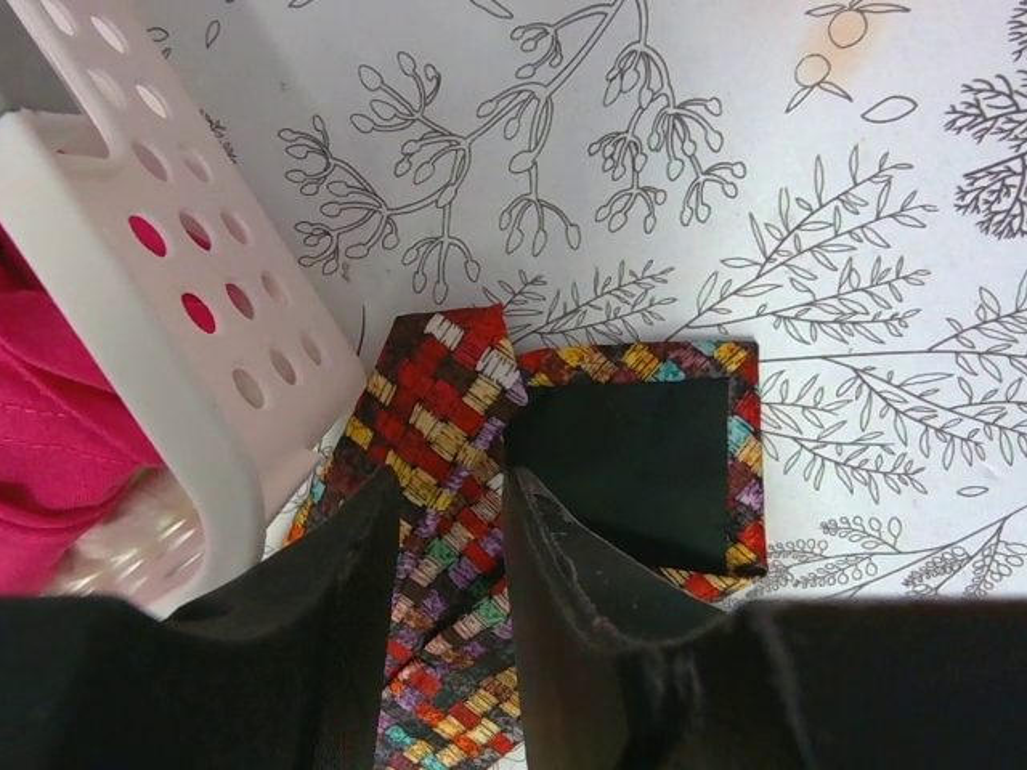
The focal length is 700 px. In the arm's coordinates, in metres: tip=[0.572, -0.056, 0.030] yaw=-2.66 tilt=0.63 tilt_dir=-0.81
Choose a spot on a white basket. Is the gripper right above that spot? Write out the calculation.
White basket: at (116, 193)
Where the gripper would land: (455, 472)
Offset right in the picture ≈ -0.047 m
Offset up in the picture ≈ 0.059 m
Picture right, in the arm's axes = (cos(yaw), sin(yaw)) = (cos(-2.66), sin(-2.66)) = (-0.886, -0.463)
Picture up, in the arm's axes = (-sin(yaw), cos(yaw)) = (0.463, -0.886)
Move = offset right × picture right + offset up × picture up = -0.047 × (-0.886, -0.463) + 0.059 × (0.463, -0.886) = (0.069, -0.031) m
New position = tip + move = (0.572, -0.056) + (0.069, -0.031) = (0.641, -0.087) m
Length of the move = √(0.069² + (-0.031)²) = 0.076 m
Lined up (within 0.02 m)? 0.076 ≥ 0.02, so no
